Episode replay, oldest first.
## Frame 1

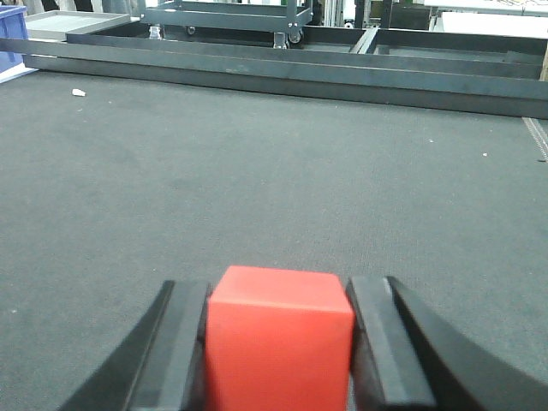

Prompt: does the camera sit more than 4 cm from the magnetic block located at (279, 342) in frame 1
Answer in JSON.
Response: {"answer": true}

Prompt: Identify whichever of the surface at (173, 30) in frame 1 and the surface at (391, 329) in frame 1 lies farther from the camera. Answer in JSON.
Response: {"answer": "surface at (173, 30) in frame 1"}

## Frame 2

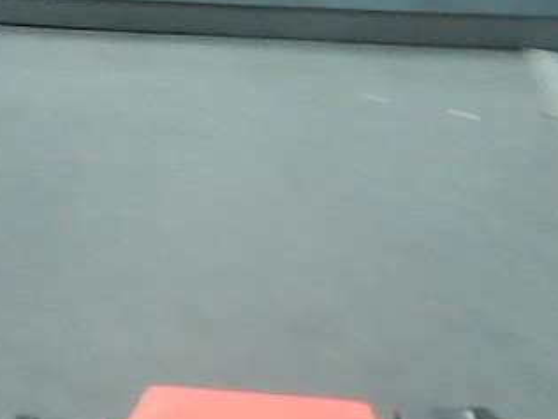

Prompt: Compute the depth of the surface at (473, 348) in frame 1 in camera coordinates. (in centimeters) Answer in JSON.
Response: {"answer_cm": 8.2}

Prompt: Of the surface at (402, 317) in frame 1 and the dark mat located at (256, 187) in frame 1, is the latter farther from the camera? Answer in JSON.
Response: {"answer": true}

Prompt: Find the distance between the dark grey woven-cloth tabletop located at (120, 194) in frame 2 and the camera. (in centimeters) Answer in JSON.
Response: {"answer_cm": 71.5}

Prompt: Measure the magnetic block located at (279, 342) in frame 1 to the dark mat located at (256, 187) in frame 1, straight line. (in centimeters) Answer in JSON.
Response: {"answer_cm": 55.6}

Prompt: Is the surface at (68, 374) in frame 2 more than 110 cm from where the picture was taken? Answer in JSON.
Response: {"answer": false}

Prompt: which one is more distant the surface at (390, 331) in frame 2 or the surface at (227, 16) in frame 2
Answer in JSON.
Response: {"answer": "surface at (227, 16) in frame 2"}

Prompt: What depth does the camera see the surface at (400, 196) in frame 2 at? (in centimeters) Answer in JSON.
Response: {"answer_cm": 72.2}

